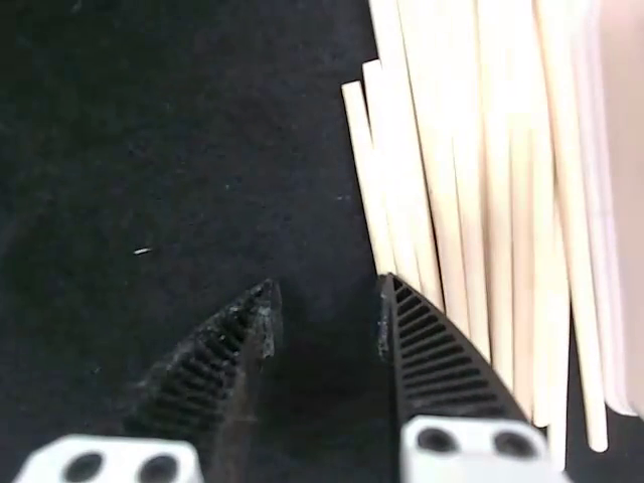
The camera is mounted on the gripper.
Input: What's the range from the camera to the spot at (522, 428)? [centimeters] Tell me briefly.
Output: Looking through the camera, the spot at (522, 428) is about 7.8 cm away.
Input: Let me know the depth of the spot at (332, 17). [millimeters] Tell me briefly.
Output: The spot at (332, 17) sits 103 mm from the camera.
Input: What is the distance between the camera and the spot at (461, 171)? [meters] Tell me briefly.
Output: The camera sees the spot at (461, 171) at a depth of 0.121 m.
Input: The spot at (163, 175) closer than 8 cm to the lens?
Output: no
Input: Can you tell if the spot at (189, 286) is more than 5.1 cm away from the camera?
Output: yes
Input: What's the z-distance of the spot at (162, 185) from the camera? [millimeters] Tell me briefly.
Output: The camera is separated from the spot at (162, 185) by 113 mm.
